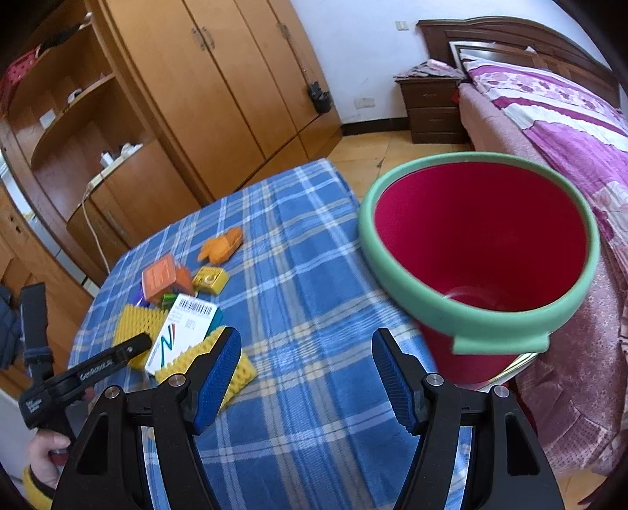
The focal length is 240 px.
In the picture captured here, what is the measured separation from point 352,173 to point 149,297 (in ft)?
4.865

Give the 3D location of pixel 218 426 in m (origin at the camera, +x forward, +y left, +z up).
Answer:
(0.154, 0.071, -0.126)

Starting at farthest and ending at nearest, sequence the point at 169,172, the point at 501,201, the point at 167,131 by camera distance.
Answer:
the point at 169,172
the point at 167,131
the point at 501,201

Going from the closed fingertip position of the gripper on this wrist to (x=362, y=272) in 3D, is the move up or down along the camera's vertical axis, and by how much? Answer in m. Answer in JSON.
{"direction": "up", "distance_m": 0.033}

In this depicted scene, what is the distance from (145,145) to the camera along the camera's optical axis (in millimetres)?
682

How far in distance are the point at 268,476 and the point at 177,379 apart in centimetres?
11.2

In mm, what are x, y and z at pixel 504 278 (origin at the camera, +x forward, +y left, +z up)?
(285, -303, -15)

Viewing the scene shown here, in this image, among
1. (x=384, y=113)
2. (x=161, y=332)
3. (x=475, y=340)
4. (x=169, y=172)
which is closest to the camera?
(x=475, y=340)

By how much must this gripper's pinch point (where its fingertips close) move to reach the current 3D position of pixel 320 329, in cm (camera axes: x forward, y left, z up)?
(5.8, -0.9, -1.1)

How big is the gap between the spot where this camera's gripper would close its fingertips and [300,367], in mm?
56

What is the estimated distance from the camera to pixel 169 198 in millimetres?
815

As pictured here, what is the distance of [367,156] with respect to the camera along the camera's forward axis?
1583 mm

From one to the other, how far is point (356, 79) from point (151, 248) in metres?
2.021

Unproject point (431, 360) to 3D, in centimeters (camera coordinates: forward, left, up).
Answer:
(14.3, -8.5, -6.3)

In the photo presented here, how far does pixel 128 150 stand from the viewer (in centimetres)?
70.0

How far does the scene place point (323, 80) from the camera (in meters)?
1.562

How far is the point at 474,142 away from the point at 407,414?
1.419 metres

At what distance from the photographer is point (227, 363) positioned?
98 mm

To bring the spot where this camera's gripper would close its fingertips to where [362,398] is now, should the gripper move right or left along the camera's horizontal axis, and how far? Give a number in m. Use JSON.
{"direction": "right", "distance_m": 0.034}

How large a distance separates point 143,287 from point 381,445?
0.923ft

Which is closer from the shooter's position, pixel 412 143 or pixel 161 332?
pixel 161 332

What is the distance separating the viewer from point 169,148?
739 mm

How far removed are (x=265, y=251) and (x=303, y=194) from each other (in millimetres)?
115

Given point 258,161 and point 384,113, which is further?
point 384,113

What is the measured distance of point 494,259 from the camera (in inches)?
11.42

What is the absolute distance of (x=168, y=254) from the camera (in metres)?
0.253

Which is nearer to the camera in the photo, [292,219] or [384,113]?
[292,219]
